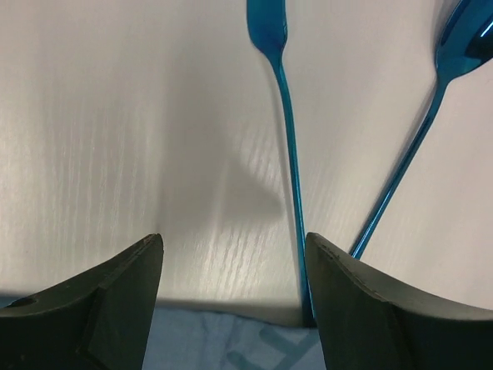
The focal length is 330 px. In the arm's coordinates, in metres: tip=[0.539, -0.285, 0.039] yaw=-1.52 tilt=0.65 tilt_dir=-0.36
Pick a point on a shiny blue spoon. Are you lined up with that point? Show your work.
Shiny blue spoon: at (464, 49)
Going straight down, the gripper lands at: (227, 234)
Offset right in the picture ≈ 0.114 m
Offset up in the picture ≈ 0.085 m
Picture right, in the arm's axes = (cos(yaw), sin(yaw)) = (cos(-1.52), sin(-1.52)) = (0.051, -0.999)
Picture up, in the arm's axes = (-sin(yaw), cos(yaw)) = (0.999, 0.051)
Move = offset right * picture right + offset up * picture up = 0.114 * (0.051, -0.999) + 0.085 * (0.999, 0.051) = (0.091, -0.110) m
Target = tip + move = (0.539, -0.285) + (0.091, -0.110) = (0.630, -0.395) m
Distance to move = sqrt(0.091^2 + (-0.110)^2) = 0.143 m
Lined up (within 0.02 m)? 0.143 >= 0.02, so no
